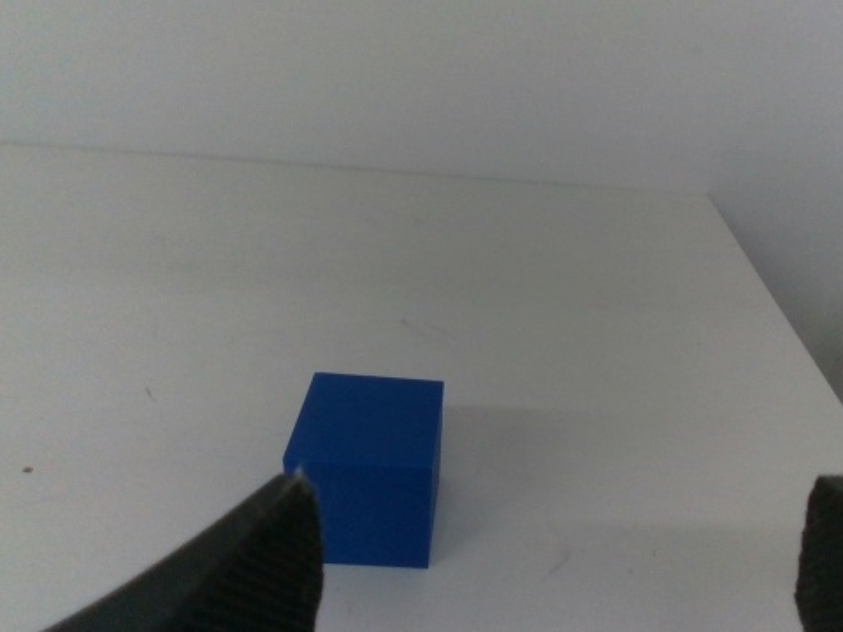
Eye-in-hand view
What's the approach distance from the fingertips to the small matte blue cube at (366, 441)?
I'd say 5.6 in.
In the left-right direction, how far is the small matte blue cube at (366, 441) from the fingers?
2.4 in left, roughly.
